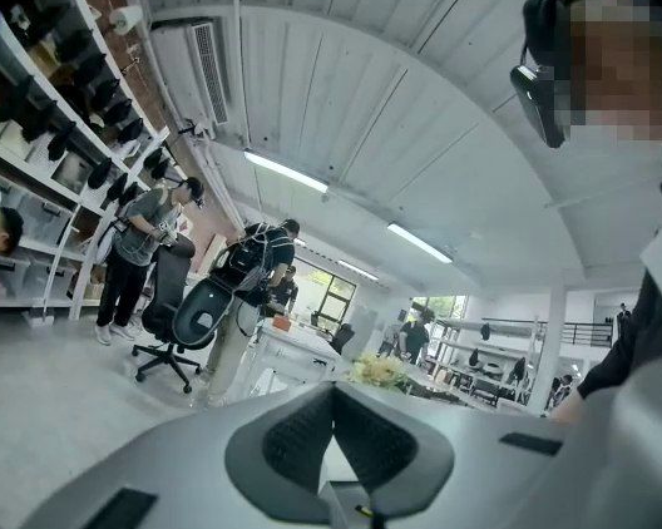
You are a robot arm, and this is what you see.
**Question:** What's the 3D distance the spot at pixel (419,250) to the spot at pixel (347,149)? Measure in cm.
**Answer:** Approx. 237 centimetres

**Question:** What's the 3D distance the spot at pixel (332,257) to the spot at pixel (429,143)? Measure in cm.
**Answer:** Approx. 376 centimetres

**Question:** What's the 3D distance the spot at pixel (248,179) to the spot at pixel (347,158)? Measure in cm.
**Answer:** Approx. 230 centimetres

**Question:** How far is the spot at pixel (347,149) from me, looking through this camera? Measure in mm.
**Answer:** Approx. 2212 millimetres

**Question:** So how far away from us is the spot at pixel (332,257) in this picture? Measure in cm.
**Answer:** Approx. 516 centimetres

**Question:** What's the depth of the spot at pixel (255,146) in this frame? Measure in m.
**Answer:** Approx. 2.66 metres

